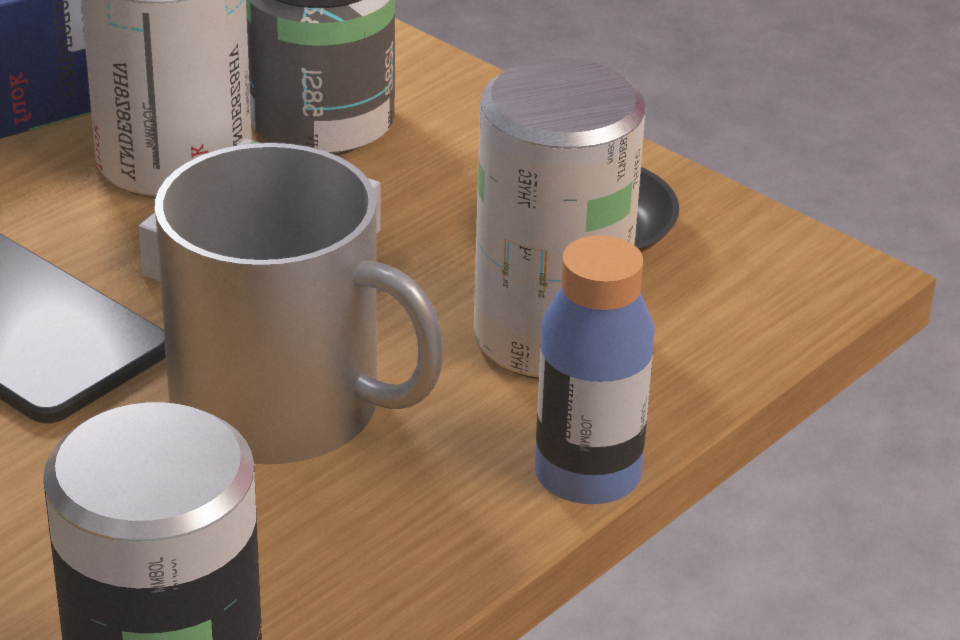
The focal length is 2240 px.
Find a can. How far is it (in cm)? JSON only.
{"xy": [547, 191], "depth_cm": 88.3}
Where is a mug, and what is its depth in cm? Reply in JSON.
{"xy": [286, 314], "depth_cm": 85.2}
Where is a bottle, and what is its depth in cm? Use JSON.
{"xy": [594, 375], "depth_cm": 84.2}
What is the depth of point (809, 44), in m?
2.723
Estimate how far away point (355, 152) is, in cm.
108.4
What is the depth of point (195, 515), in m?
0.688
